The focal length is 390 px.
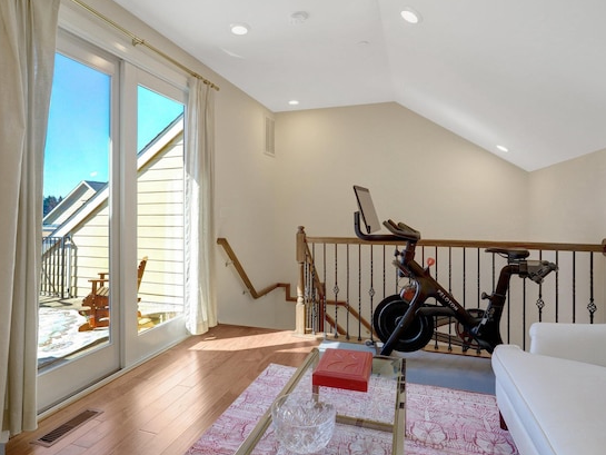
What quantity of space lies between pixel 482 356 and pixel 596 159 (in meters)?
1.73

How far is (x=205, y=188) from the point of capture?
11.6ft

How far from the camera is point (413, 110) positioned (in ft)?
16.4

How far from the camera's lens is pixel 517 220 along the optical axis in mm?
4797

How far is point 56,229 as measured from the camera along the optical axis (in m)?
2.27

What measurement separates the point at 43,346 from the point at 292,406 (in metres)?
1.65

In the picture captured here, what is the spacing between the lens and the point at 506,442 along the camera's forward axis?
1996 millimetres

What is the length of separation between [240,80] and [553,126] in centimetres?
292

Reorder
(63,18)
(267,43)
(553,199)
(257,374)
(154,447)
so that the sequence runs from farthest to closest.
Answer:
(553,199) → (267,43) → (257,374) → (63,18) → (154,447)

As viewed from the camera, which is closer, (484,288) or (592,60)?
(592,60)

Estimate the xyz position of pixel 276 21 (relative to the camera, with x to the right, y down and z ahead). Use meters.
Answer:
(-0.20, -1.53, 2.87)

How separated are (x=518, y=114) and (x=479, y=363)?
6.55ft

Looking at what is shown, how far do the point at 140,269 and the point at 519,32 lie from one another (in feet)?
9.64

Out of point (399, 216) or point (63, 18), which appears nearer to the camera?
point (63, 18)

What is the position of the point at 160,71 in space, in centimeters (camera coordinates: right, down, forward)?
(-115, -126, 308)

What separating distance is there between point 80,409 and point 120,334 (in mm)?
664

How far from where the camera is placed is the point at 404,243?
296 cm

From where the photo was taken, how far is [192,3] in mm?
2628

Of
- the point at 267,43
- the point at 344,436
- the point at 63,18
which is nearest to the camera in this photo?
the point at 344,436

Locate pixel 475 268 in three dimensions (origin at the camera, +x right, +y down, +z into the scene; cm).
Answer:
(209, 50, 482)

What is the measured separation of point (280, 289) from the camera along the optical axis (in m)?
5.56

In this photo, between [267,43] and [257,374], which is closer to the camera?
[257,374]

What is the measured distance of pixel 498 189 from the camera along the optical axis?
4.85 metres
